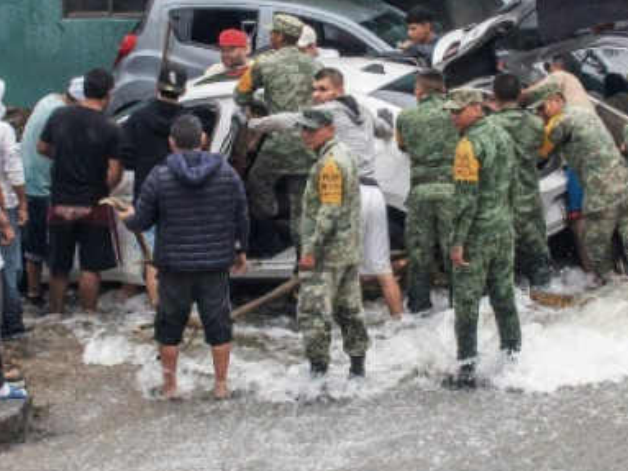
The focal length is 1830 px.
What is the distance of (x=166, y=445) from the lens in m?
9.67

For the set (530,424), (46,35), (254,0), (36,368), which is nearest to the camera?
(530,424)

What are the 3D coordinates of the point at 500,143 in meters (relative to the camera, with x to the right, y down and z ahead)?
(1.07, -0.52, 10.43)

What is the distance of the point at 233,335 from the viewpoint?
11.7 m

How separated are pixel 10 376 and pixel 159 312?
0.98m

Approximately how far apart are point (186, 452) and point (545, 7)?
18.0ft

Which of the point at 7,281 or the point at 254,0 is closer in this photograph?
the point at 7,281

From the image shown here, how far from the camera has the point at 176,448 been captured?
9594mm

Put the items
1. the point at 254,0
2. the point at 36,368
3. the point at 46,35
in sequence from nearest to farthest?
1. the point at 36,368
2. the point at 254,0
3. the point at 46,35

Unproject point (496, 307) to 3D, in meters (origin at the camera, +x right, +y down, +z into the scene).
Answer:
(1.05, 0.42, 10.57)

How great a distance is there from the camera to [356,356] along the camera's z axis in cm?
1057

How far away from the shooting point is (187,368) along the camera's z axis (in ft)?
36.6

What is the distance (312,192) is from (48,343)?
2368 millimetres

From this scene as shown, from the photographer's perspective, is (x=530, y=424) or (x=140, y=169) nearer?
(x=530, y=424)

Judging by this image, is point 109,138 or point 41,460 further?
point 109,138

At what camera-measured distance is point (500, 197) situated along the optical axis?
34.1ft

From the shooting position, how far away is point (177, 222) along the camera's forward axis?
10.1 metres

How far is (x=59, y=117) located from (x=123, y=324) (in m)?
1.42

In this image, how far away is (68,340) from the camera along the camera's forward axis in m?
11.8

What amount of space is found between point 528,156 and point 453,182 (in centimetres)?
58

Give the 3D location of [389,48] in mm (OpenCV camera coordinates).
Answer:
(637, -1579, 15484)

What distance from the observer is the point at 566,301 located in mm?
11673

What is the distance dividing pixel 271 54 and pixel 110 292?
210cm
